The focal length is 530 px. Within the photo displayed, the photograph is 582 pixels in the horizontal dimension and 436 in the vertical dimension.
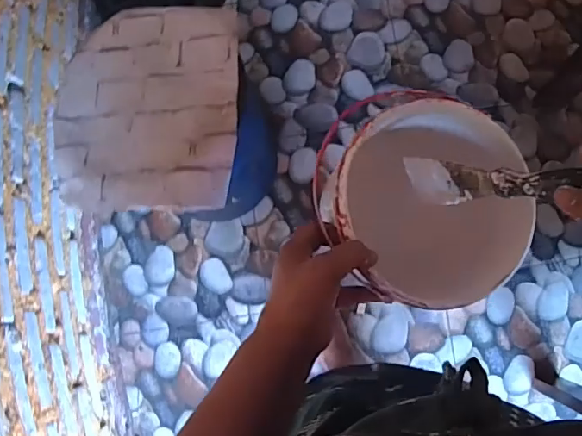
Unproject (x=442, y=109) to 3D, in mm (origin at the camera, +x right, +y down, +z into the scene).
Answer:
(129, -95, 441)

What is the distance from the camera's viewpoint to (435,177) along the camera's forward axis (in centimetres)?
46.0

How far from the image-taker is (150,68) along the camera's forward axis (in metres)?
0.771

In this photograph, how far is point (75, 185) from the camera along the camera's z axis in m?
0.745

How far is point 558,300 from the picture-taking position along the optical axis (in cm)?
110.0

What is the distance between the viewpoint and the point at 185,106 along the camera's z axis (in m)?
0.753

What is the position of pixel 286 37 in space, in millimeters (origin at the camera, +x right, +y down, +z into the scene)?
(-22, -431, 1224)

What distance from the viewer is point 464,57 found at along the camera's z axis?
118.0 centimetres

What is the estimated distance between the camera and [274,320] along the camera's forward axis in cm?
38.9

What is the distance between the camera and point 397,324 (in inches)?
44.89

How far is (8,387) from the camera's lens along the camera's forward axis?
2.453 ft
